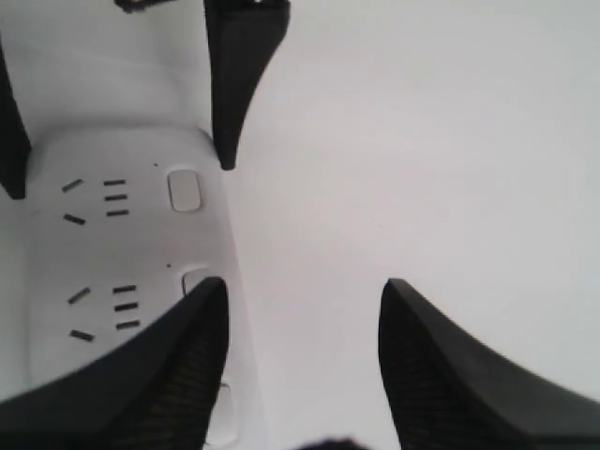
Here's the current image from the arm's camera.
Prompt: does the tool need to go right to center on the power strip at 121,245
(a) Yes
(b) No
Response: b

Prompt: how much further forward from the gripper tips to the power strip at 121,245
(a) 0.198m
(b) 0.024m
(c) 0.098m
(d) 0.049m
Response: d

